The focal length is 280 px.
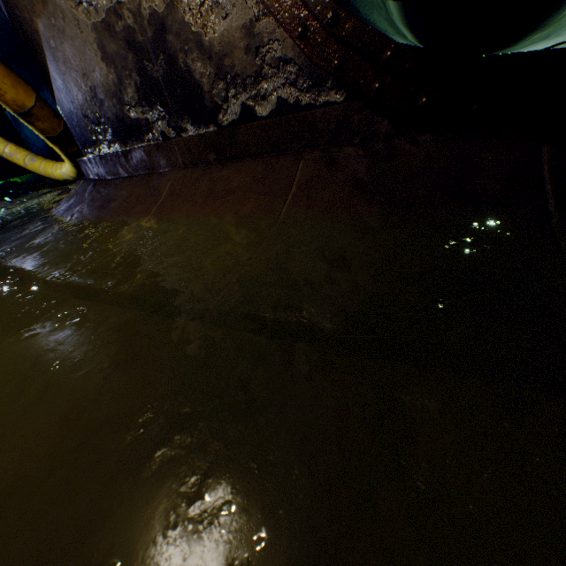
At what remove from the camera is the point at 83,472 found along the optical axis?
2.81 ft

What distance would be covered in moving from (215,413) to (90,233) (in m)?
2.30

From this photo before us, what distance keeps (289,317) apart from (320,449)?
0.45 metres

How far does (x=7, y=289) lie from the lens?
228 cm

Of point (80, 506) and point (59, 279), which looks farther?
point (59, 279)

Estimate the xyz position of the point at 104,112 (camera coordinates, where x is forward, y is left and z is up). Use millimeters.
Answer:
(2770, 1744, 1666)

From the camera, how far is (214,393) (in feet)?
3.30

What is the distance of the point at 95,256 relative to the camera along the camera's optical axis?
81.4 inches

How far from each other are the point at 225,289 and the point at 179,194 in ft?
4.62

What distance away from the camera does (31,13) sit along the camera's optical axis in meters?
2.50

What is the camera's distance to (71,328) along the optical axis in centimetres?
157

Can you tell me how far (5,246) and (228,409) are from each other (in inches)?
137

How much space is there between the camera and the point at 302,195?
178 cm

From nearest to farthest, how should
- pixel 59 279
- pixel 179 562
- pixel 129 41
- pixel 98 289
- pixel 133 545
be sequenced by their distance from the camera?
pixel 179 562, pixel 133 545, pixel 98 289, pixel 59 279, pixel 129 41

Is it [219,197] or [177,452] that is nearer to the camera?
[177,452]

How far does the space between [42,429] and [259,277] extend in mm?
995

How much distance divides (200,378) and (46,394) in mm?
680

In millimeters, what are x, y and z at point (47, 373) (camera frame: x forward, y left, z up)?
(1287, 1072, -412)

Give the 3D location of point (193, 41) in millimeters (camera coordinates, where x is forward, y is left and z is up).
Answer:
(2045, 649, 1748)

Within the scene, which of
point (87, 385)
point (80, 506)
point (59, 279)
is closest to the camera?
point (80, 506)

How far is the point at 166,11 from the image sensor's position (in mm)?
2006

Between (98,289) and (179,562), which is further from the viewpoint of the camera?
(98,289)

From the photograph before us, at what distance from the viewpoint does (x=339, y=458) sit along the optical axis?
0.75 meters
